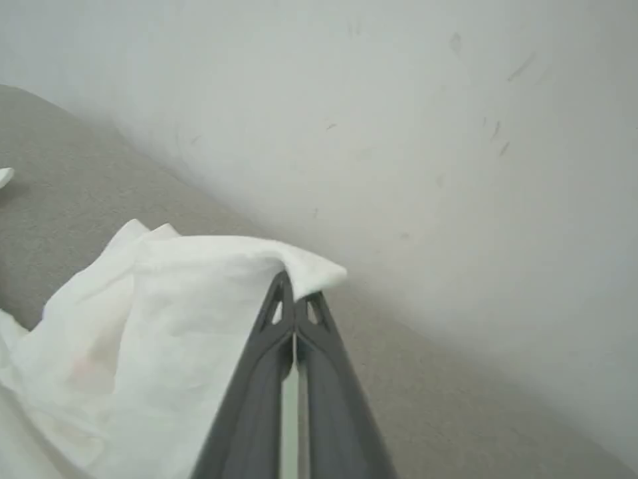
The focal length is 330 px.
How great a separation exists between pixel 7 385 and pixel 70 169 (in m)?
0.25

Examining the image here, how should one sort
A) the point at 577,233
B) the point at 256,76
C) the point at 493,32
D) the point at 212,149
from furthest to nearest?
the point at 212,149 → the point at 256,76 → the point at 577,233 → the point at 493,32

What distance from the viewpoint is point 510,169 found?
13.17 inches

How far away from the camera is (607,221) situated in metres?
0.32

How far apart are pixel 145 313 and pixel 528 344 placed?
462 mm

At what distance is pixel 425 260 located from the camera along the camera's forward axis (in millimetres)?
432

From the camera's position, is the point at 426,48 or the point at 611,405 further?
the point at 611,405

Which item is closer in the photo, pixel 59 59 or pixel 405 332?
pixel 405 332

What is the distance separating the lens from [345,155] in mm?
403

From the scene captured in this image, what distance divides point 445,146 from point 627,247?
196 millimetres

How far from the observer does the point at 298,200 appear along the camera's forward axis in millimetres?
472

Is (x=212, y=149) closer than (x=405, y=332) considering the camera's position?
No

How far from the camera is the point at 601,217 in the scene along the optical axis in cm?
32.2

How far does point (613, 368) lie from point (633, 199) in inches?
8.55

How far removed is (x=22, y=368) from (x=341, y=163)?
35.3 cm

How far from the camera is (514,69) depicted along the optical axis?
29.2 cm

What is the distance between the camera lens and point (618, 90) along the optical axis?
0.27 meters

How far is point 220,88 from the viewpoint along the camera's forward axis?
0.43 m

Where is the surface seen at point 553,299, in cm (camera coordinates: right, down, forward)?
(26.3, 6.7, 38.5)

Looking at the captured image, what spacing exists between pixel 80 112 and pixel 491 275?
74.2cm

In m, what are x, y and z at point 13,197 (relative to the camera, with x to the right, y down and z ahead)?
(-0.300, -0.041, 0.294)

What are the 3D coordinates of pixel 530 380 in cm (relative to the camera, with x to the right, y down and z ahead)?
(28.4, 19.1, 45.8)

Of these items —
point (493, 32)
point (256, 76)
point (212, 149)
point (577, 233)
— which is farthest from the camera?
point (212, 149)
